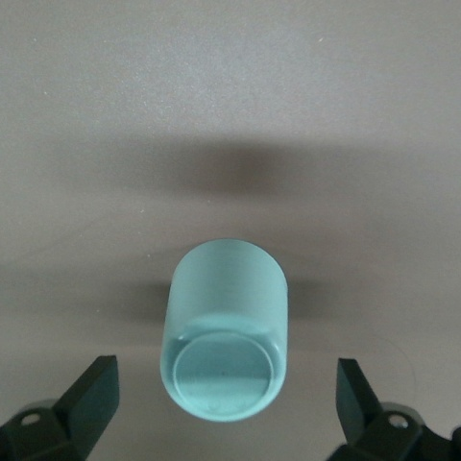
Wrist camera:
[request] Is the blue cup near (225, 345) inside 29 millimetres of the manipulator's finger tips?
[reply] Yep.
